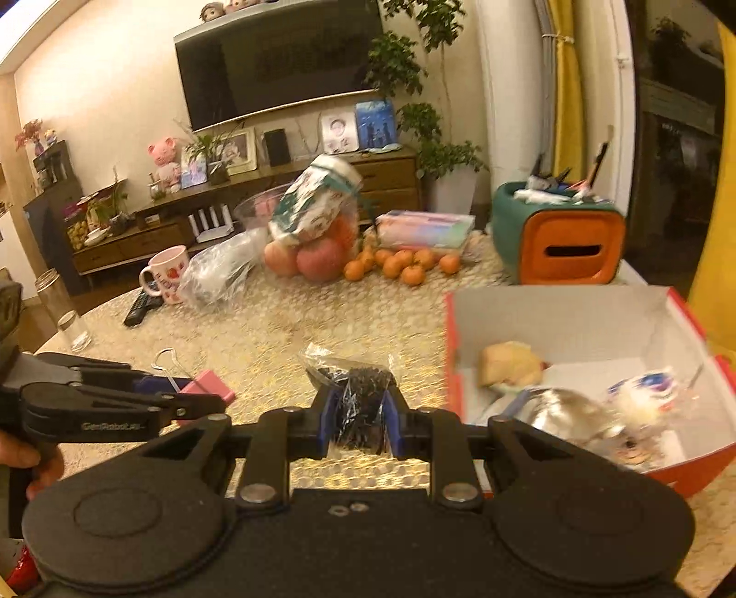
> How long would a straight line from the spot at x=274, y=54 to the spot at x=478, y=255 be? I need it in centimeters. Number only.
170.8
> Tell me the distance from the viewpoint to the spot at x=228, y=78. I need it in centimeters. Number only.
150.7
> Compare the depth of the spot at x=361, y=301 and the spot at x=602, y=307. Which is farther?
spot at x=361, y=301
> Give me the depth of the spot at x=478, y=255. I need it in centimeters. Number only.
59.4
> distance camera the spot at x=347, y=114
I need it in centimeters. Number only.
171.0
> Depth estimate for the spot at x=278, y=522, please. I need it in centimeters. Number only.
4.9
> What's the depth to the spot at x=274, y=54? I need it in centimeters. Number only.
143.2
